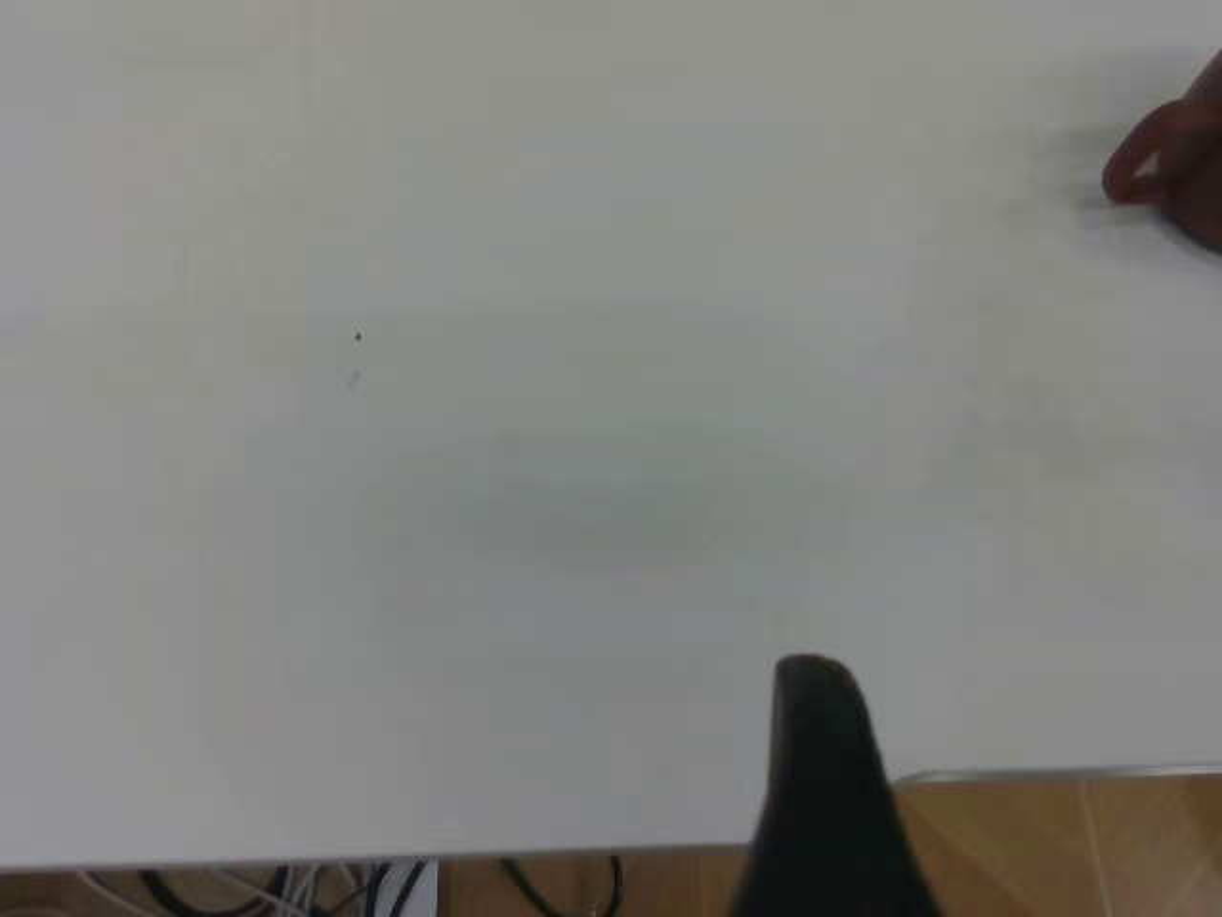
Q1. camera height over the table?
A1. It's 47.0 cm up.

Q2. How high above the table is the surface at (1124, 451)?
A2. Its height is 0.0 cm.

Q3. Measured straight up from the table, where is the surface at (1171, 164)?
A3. Its height is 4.1 cm.

